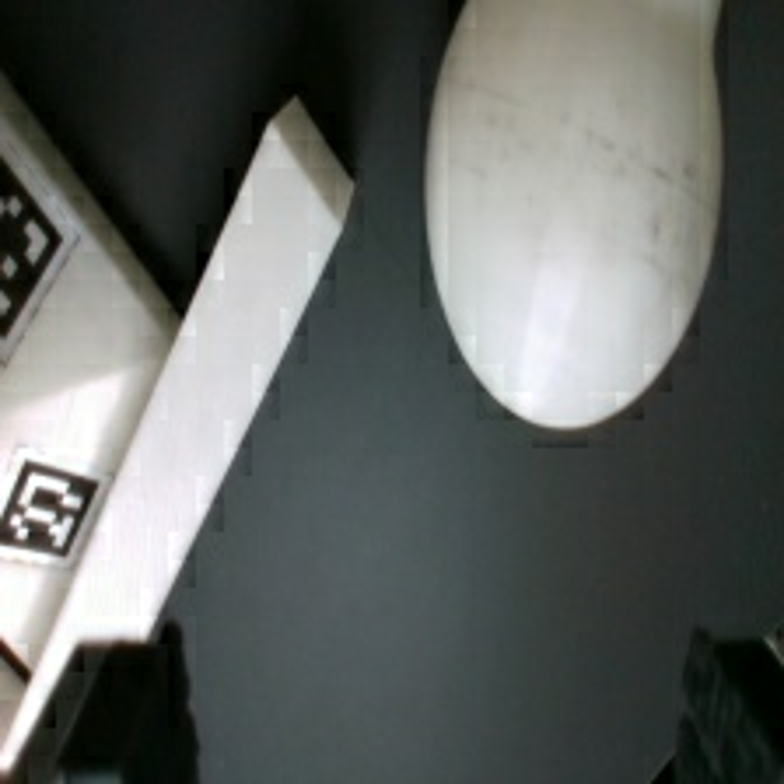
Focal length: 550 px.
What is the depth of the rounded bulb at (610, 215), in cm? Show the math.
Real size ≈ 5.2 cm
Edges: (428, 215), (715, 215)
Size in the image = 715 - 428 = 287 px
Depth = focal length * real size / size in the image = 550 * 5.2 / 287 = 10.0 cm
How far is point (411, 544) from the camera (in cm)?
17.8
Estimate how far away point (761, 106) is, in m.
0.146
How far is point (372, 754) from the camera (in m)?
0.197
